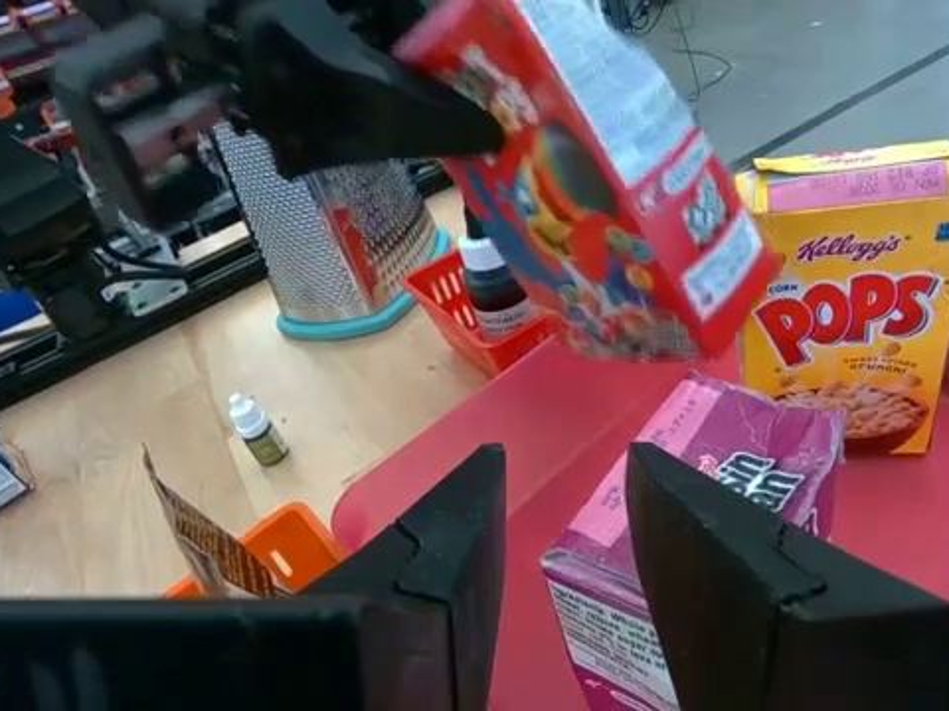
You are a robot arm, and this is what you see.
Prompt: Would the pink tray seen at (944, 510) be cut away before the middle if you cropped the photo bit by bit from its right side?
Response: Yes

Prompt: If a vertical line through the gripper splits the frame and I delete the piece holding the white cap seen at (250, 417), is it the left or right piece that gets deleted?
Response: Left

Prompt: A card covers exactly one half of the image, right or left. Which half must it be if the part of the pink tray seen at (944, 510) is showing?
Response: Left

